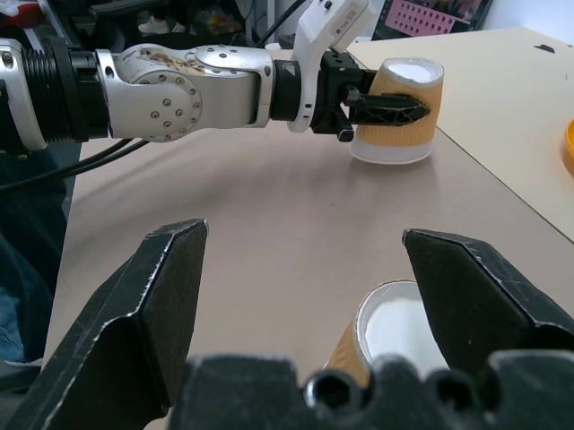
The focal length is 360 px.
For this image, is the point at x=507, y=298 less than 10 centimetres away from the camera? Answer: yes
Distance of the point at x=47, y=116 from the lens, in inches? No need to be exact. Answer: 9 inches
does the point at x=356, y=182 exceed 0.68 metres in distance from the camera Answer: no
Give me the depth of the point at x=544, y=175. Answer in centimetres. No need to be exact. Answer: 36 centimetres
